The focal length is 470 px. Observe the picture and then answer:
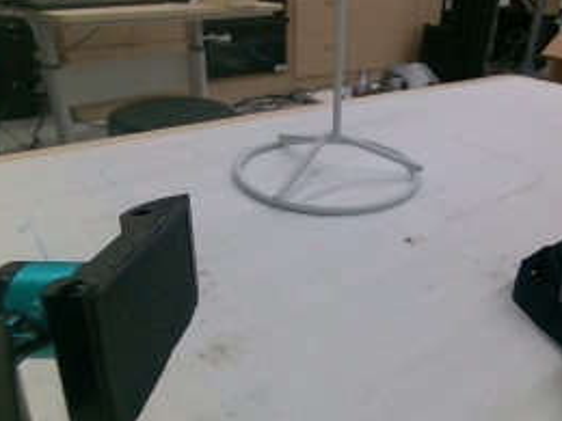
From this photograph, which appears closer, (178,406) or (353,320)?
(178,406)

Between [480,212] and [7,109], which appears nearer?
[480,212]

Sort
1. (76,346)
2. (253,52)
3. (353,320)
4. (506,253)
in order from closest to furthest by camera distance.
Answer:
(76,346), (353,320), (506,253), (253,52)

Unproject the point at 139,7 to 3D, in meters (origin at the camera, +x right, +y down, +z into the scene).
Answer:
(-0.413, -0.600, 1.417)

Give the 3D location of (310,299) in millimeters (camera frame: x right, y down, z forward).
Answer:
(14, 41, 220)

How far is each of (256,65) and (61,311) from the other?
292.3 cm

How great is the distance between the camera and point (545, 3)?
3.138 metres

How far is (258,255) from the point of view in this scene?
0.832 feet

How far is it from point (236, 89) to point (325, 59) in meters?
0.638

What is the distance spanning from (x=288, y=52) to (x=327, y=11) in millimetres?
361

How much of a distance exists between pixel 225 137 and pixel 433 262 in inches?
9.23

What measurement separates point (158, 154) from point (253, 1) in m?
1.385

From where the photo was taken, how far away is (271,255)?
25.3cm

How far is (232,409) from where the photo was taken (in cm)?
16.9

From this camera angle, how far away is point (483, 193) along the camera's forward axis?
1.044ft

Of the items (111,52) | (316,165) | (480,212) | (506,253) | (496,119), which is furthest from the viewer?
(111,52)

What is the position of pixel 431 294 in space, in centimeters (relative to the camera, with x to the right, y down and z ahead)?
(7.3, 4.1, 22.1)

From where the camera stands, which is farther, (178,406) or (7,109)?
(7,109)

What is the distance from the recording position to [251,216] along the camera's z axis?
29.0 centimetres

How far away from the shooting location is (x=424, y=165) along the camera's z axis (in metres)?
0.363

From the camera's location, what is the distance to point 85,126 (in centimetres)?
239.0

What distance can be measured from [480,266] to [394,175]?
0.120 meters

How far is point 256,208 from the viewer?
0.983 feet
